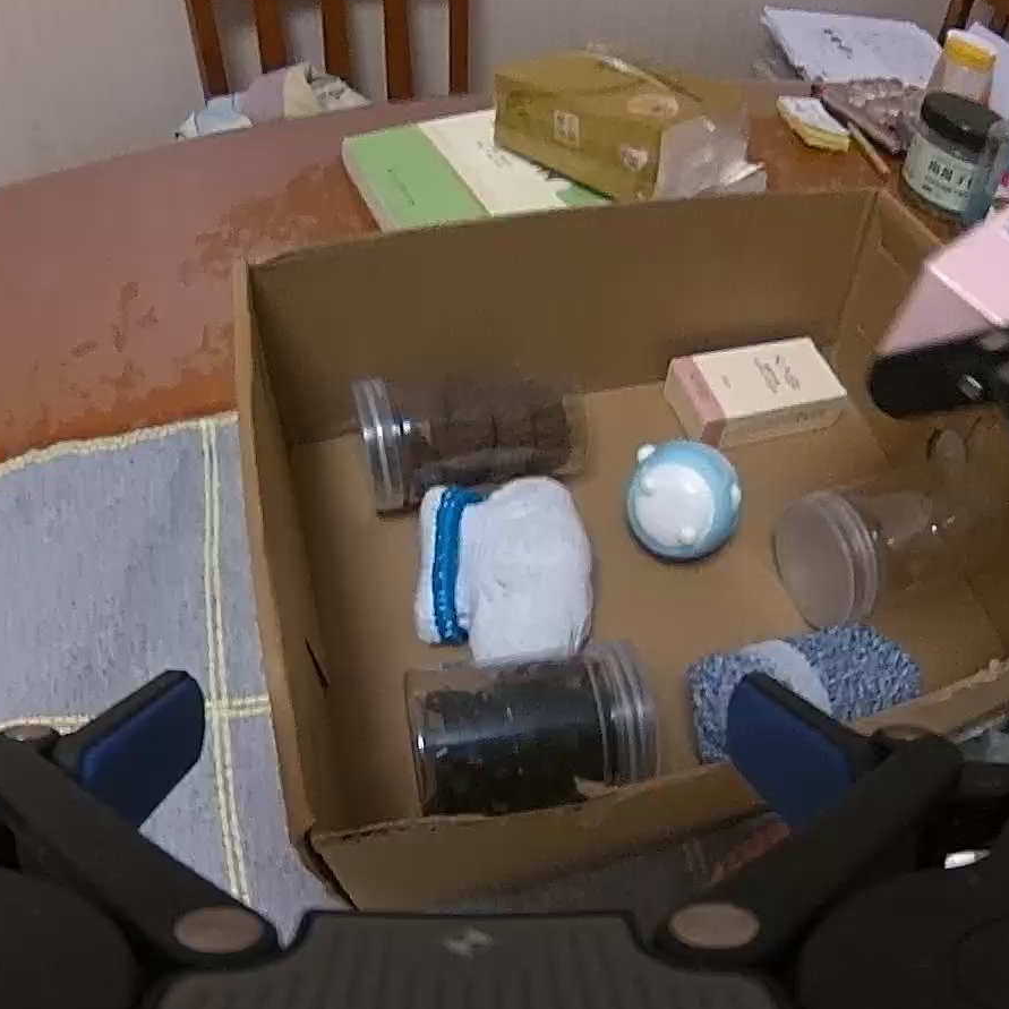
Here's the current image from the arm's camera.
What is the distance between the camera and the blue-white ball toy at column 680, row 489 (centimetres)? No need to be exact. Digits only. 31
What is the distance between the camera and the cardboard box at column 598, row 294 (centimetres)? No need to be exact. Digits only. 35
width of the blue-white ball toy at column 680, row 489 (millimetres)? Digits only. 45
